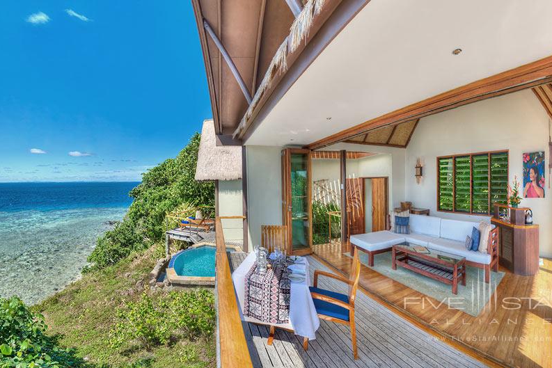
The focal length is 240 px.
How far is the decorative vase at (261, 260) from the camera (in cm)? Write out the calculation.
Opposite edges: (261, 247), (261, 273)
True size ≈ 30.3 cm
Size in pixels = 273 - 247 = 26 px
Depth = focal length × true size / size in pixels = 240 × 30.3 / 26 = 279.7 cm
